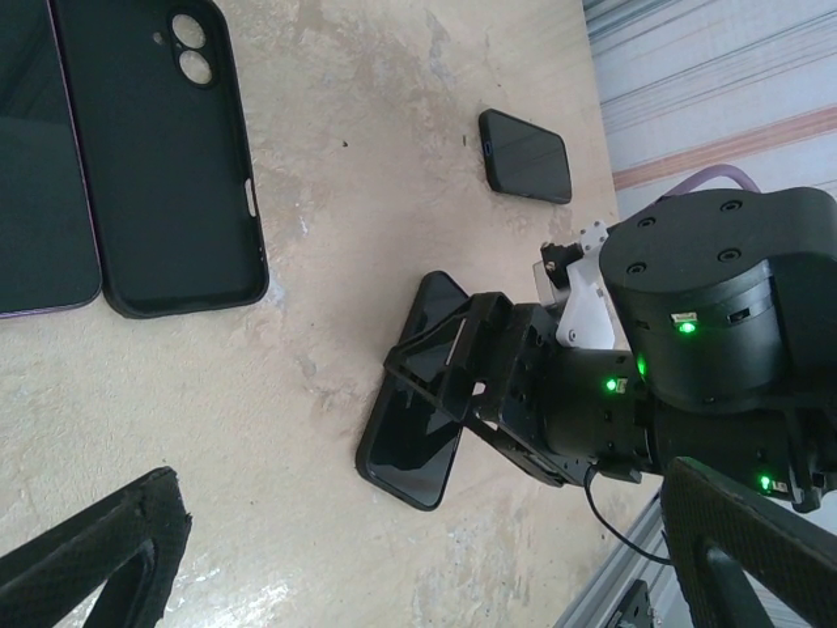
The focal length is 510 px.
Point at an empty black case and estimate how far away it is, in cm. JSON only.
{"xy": [177, 157], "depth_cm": 23.0}
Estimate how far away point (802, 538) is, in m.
0.063
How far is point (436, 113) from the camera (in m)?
0.395
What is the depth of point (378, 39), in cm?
35.5
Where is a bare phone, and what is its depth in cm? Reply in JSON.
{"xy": [39, 157], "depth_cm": 18.7}
